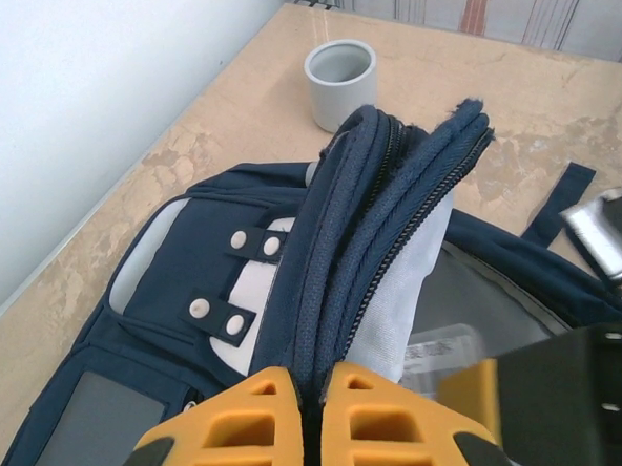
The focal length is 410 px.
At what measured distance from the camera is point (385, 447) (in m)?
0.059

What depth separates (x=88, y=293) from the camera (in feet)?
1.342

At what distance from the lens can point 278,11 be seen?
2.063 ft

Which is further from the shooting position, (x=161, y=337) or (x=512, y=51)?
(x=512, y=51)

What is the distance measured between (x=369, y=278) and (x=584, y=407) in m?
0.101

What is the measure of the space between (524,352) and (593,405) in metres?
0.029

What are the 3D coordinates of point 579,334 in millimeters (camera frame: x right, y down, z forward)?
(97, 37, 148)

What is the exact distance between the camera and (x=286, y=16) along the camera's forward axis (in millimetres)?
617

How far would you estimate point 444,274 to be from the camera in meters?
0.323

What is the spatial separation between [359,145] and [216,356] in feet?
0.741

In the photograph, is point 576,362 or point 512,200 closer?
point 576,362

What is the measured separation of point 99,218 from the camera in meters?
0.459

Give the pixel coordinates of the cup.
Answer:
(341,83)

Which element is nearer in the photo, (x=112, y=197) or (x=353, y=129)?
(x=353, y=129)

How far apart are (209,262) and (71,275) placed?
197 millimetres

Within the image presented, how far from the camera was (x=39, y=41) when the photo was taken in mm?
398

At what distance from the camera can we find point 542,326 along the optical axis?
0.294 meters

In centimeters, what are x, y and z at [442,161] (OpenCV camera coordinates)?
(3.2, -1.7, 10.0)
